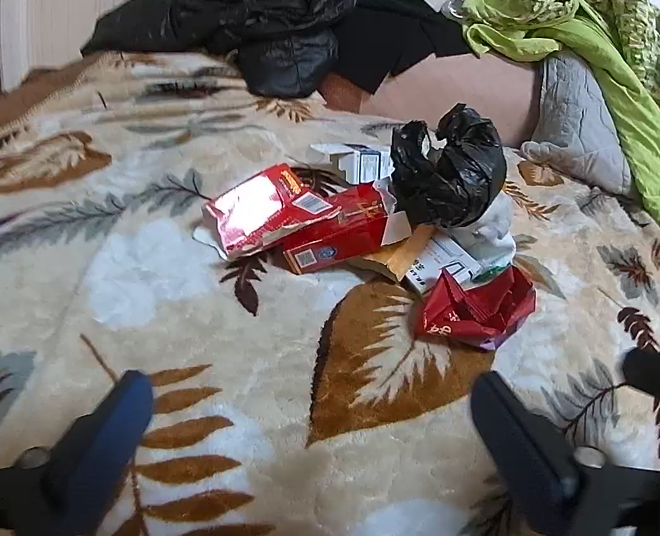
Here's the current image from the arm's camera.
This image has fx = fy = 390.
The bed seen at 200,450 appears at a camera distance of 15.9 centimeters.
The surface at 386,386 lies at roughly 21.0 centimeters from the camera.
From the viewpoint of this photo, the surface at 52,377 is 16.0 centimeters away.
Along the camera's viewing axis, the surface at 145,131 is 41.4 centimeters out.
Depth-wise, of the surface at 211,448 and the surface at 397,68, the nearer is the surface at 211,448.
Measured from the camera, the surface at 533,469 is 7.0 centimeters away.
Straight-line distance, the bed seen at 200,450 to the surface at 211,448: 0.5 centimeters.
